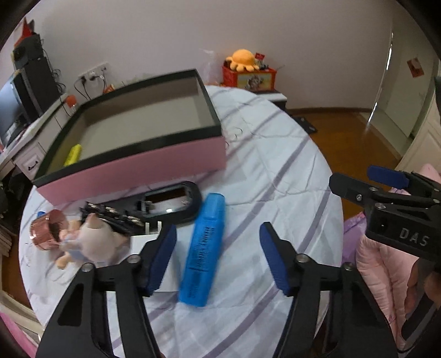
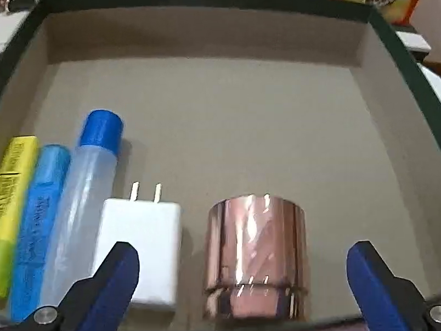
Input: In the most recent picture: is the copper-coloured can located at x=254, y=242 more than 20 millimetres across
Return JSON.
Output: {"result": true}
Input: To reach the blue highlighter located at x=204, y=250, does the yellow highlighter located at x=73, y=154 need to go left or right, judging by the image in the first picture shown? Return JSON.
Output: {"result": "right"}
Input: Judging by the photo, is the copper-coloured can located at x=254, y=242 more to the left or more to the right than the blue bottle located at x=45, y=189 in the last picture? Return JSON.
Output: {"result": "right"}
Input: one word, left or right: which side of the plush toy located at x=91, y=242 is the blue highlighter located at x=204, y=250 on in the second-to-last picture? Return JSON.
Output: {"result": "right"}
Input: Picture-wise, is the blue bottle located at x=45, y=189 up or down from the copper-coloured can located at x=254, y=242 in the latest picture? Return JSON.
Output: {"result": "up"}
